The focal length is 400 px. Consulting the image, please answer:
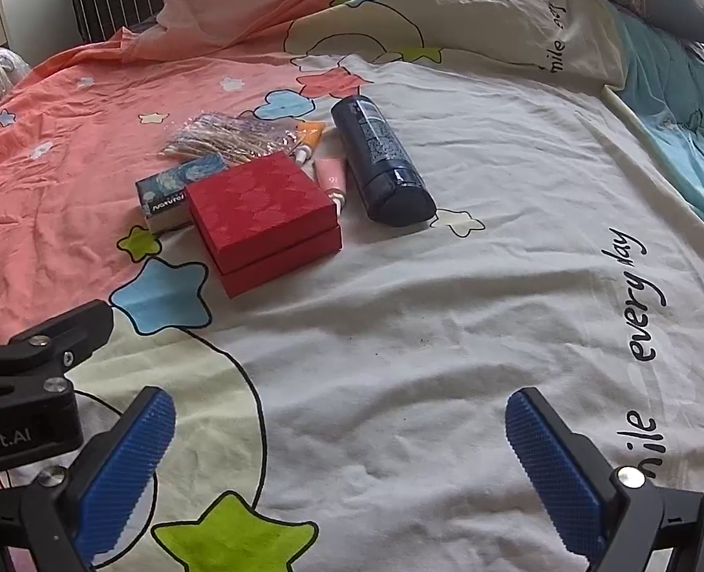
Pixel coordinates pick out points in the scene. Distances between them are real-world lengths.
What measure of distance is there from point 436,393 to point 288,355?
0.234 ft

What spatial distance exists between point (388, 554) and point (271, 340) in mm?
113

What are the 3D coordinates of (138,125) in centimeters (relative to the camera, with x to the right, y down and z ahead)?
(-21.7, -16.4, 33.8)

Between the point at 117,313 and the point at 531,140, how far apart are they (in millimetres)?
349

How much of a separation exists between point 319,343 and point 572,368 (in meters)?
0.128

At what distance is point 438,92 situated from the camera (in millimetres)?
367

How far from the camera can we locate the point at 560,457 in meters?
0.077

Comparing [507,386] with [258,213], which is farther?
[258,213]

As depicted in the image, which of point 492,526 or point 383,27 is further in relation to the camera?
point 383,27

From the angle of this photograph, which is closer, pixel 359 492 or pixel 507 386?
pixel 359 492

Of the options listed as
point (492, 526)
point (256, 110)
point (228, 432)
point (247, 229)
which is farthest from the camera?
point (256, 110)

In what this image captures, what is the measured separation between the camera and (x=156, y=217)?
222 mm

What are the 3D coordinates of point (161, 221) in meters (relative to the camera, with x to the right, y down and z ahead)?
(-0.119, -0.040, 0.227)

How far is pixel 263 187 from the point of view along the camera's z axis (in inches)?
8.28

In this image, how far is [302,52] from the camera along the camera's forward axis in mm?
460

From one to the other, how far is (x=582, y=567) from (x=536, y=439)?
9.7cm

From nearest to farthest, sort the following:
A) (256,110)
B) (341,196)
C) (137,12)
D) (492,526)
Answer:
1. (492,526)
2. (341,196)
3. (256,110)
4. (137,12)

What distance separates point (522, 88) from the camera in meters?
0.395

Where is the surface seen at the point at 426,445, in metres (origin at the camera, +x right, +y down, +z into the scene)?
(0.032, 0.068, 0.157)

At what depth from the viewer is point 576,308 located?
19.6cm

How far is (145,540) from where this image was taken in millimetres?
124

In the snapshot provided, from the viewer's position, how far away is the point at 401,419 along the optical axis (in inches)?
6.48

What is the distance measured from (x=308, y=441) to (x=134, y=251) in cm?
16.6
